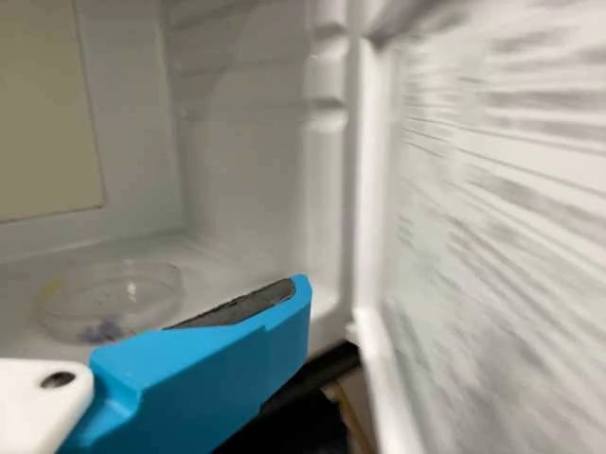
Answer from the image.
Operator: From this vantage point, how far off is point 47,272? [inches] Digits only.
Robot: 14.6
Operator: Could you check if point 215,258 is closer to the camera than 8.7 in? True or false?
Robot: false
Operator: the depth at point 356,398? [inches] Digits only.
Robot: 12.8
Operator: I'd like the distance from the camera to point 217,256. [inches] Digits only.
Robot: 16.0
Operator: What is the direct line distance between point 356,398 and point 257,236? [inches] Digits only.
Robot: 6.0
Operator: Depth estimate for point 108,317, please. [inches] Digits only.
Robot: 11.9
Operator: Need depth of point 257,236 from the camera. [inches] Digits only.
Robot: 14.6
